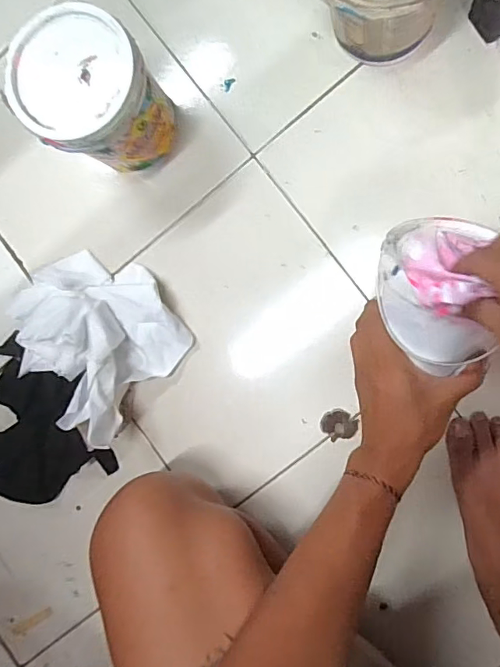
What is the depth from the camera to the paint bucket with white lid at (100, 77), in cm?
49.8
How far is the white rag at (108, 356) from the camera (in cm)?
53.0
